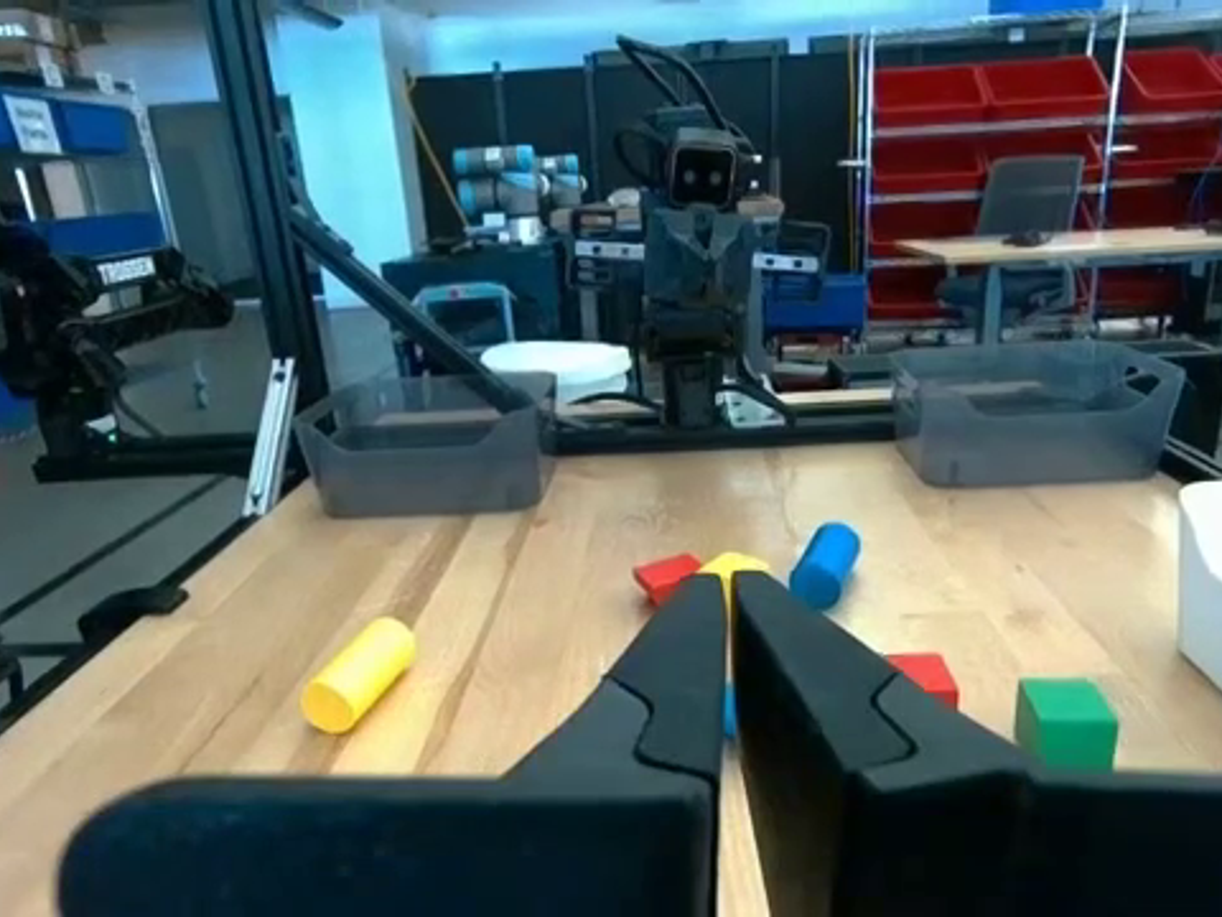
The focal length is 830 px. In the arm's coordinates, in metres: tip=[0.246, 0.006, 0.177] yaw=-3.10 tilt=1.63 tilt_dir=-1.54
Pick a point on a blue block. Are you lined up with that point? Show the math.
Blue block: at (828, 559)
Going straight down, the gripper lands: below the image
Error right in the image ≈ 0.084 m
Error up in the image ≈ 0.338 m
Image right, in the arm's axes = (cos(yaw), sin(yaw)) = (cos(-3.10), sin(-3.10)) = (-0.999, -0.042)
Image up, in the arm's axes = (-sin(yaw), cos(yaw)) = (0.042, -0.999)
Move = error right · image right + error up · image up = 0.084 · (-0.999, -0.042) + 0.338 · (0.042, -0.999) = (-0.070, -0.341) m
Target = tip + move = (0.246, 0.006) + (-0.070, -0.341) = (0.176, -0.335) m
Distance to move = √((-0.070)² + (-0.341)²) = 0.348 m
Lined up (within 0.02 m)? 0.348 ≥ 0.02, so no
